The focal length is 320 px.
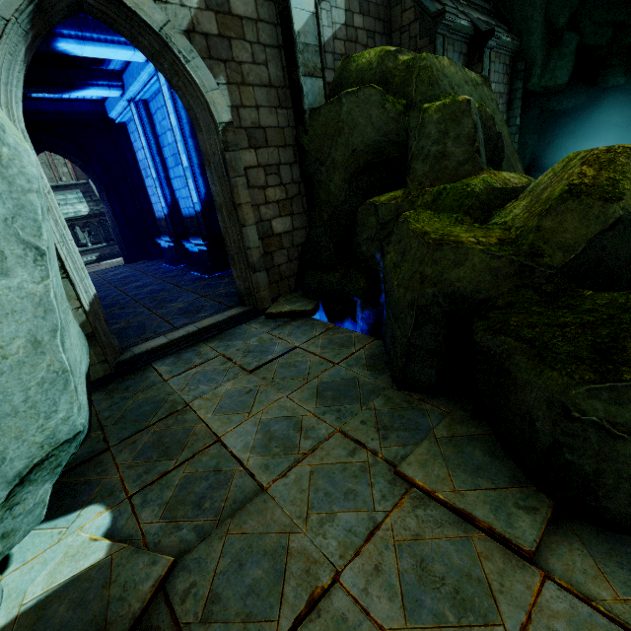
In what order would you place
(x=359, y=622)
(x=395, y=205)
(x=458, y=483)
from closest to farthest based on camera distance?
1. (x=359, y=622)
2. (x=458, y=483)
3. (x=395, y=205)

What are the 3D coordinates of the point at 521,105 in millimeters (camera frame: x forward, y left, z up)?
(13508, -8801, 9012)

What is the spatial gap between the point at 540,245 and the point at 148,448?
4509 millimetres

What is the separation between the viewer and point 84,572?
2.34 m

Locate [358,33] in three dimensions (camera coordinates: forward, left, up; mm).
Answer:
(8773, -1193, 7855)

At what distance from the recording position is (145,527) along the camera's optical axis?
2658 millimetres

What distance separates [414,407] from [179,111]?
964 centimetres

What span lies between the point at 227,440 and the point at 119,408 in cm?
189

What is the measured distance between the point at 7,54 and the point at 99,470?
4957 mm

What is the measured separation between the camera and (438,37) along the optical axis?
8.68 m

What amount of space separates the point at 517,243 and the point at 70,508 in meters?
4.97

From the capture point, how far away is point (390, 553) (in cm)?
220

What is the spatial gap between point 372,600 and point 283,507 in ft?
3.04

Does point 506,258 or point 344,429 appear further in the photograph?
point 344,429

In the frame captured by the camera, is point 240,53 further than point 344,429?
Yes

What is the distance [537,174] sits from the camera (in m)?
19.3

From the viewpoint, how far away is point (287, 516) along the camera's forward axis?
2539 millimetres

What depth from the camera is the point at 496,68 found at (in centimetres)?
1225

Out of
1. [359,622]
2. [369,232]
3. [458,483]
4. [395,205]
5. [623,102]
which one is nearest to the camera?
[359,622]

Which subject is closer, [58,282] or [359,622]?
[359,622]

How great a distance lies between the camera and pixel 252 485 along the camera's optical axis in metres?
2.89

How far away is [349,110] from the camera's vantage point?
5.77 m

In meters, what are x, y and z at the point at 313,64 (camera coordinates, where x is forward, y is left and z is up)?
(6.10, 0.05, 4.85)
